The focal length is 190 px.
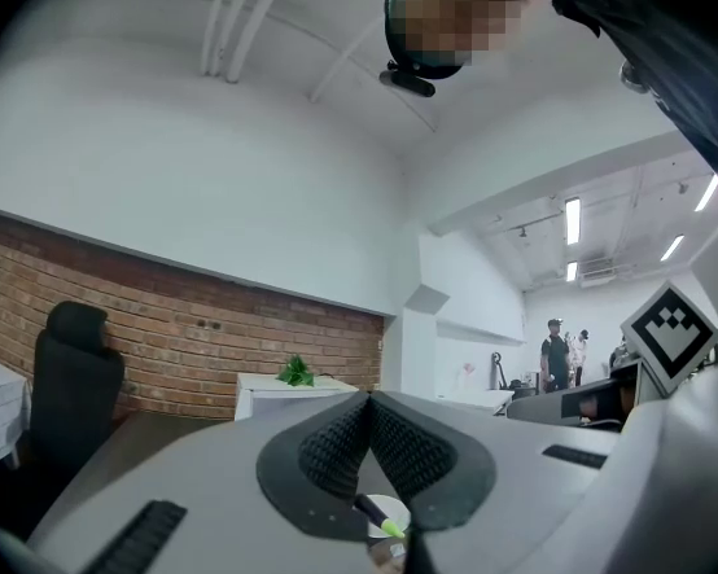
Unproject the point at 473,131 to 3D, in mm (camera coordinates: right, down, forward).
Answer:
(990, -1400, 1326)

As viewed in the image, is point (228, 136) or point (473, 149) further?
point (473, 149)

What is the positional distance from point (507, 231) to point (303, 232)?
3533 mm

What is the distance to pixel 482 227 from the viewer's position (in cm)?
291.4

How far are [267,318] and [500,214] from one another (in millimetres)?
3391

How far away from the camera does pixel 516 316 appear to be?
12.961ft

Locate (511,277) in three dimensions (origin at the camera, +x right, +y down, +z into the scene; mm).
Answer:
(3961, -283, 4302)

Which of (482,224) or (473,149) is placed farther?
(482,224)

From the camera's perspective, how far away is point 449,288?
1.485 meters

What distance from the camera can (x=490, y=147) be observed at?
1.174 metres

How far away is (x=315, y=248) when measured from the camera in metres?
1.094

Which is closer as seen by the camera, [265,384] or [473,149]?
[265,384]

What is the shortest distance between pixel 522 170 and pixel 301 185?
1.445 m

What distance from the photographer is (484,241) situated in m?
3.273

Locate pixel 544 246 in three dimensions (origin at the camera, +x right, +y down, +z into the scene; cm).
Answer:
(402.9, -94.2, 323.0)

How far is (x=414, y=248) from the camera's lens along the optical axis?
1.392 m

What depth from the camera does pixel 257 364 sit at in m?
0.879

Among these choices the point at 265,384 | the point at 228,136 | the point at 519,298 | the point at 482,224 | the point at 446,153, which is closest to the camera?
the point at 265,384

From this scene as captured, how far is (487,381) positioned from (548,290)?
4212mm

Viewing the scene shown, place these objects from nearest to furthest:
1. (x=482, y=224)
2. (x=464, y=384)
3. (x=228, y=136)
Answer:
1. (x=228, y=136)
2. (x=464, y=384)
3. (x=482, y=224)

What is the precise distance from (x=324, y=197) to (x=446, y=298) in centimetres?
117.4

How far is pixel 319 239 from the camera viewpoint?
1.125 meters

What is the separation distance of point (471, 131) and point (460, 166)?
0.430 meters
